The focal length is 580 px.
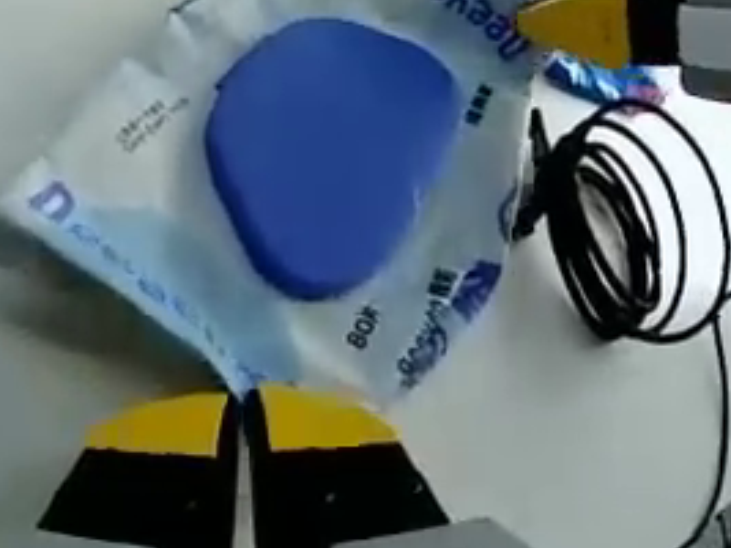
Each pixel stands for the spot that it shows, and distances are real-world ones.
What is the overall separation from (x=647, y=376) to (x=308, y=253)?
0.20m

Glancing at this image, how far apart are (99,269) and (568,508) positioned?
193 millimetres

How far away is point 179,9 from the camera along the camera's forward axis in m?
0.16

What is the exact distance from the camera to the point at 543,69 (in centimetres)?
28.9

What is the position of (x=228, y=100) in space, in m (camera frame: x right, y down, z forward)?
(-0.039, -0.050, 0.159)

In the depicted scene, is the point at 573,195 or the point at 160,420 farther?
the point at 573,195

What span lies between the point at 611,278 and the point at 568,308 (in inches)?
0.88

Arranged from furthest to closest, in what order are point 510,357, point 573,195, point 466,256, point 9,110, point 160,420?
point 573,195 → point 510,357 → point 466,256 → point 9,110 → point 160,420

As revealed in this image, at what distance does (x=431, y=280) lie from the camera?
0.18 meters

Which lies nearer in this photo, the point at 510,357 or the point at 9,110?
the point at 9,110

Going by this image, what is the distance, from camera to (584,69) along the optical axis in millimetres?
304

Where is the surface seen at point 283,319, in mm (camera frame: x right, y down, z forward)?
(-22, 12, 155)

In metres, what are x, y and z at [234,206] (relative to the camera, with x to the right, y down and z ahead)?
(-0.035, -0.018, 0.152)

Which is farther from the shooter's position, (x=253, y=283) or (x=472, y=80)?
(x=472, y=80)

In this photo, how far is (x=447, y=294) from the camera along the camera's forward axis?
7.15 inches

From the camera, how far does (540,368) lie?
22.0 cm

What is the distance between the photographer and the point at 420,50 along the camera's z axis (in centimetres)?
20.0

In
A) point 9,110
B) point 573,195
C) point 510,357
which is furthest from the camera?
point 573,195

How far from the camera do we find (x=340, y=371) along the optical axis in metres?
0.16

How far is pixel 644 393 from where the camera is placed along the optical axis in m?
0.26

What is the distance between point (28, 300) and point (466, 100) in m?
0.16

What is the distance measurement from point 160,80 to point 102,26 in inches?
1.21

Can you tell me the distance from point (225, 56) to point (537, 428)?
174mm
